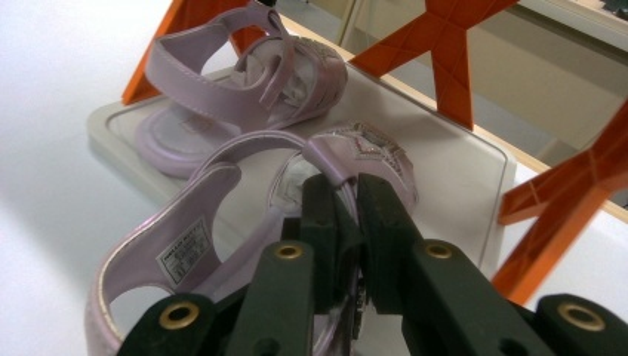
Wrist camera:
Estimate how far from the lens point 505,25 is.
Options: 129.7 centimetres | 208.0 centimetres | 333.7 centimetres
129.7 centimetres
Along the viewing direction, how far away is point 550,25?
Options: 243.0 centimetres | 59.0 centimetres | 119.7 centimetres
119.7 centimetres
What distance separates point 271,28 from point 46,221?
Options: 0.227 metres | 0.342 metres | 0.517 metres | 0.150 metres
0.150 metres
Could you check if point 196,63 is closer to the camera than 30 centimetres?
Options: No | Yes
Yes
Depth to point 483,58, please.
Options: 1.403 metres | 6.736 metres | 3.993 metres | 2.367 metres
1.403 metres
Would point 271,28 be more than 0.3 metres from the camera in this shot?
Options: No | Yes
No
